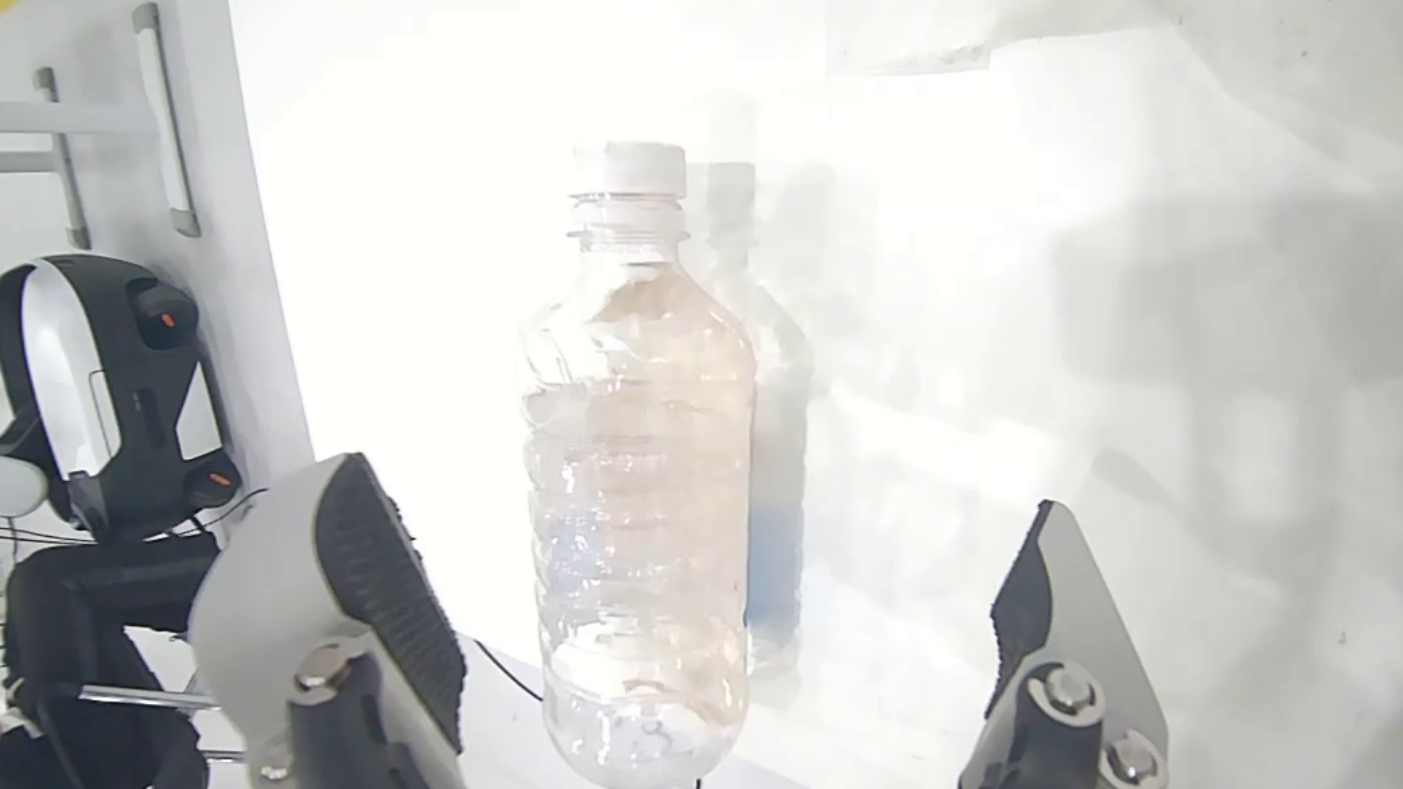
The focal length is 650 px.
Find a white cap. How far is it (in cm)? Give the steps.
Pixel: (611, 170)
Endpoints: (577, 167), (684, 171)
Size in pixels = sqrt((684 - 577)^2 + (171 - 167)^2) = 107 px
True size: about 2.5 cm
Depth = focal length * true size / size in pixels = 650 * 2.5 / 107 = 15.2 cm
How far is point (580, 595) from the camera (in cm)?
17.9
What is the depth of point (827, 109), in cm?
16.0
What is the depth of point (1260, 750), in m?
0.156
